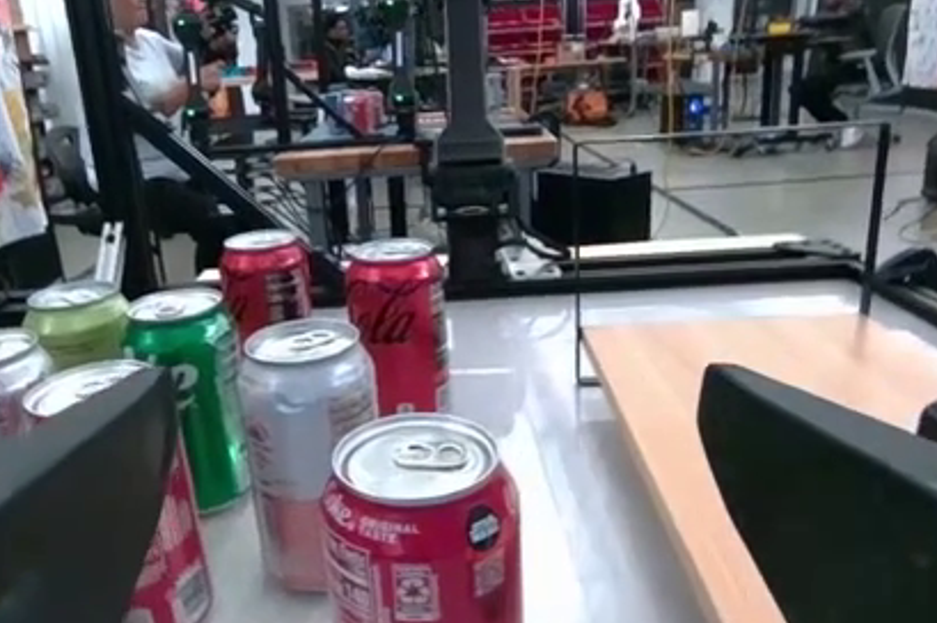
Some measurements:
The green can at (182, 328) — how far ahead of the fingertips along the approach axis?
approx. 0.272 m

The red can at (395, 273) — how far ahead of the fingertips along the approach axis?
approx. 0.353 m

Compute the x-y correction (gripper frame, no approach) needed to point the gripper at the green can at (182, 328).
0.116 m to the left / 0.108 m down

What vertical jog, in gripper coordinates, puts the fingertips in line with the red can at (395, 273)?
0.105 m down

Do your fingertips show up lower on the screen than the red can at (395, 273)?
yes

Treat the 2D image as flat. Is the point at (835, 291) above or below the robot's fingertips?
above

